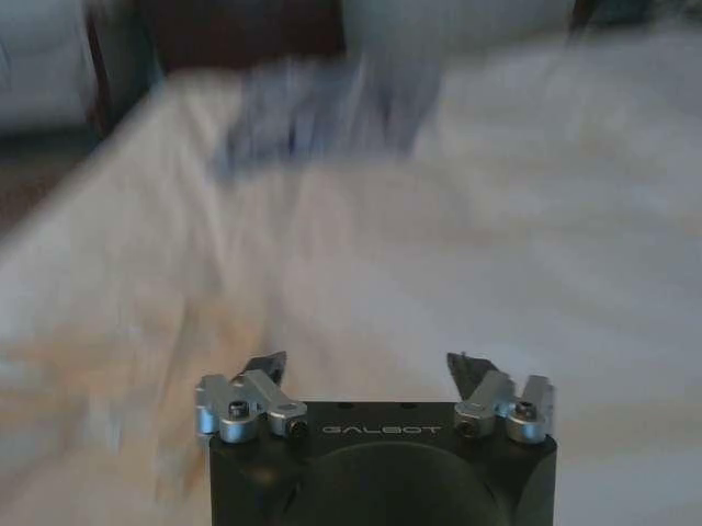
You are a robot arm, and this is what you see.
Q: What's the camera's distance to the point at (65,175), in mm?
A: approximately 2532 mm
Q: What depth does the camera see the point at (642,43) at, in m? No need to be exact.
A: approximately 1.04 m
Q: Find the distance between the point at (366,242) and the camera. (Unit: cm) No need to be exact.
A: approximately 59 cm
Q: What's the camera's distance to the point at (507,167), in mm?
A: approximately 722 mm
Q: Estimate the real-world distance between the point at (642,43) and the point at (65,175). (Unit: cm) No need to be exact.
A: approximately 282 cm
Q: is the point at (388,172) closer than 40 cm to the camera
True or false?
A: false
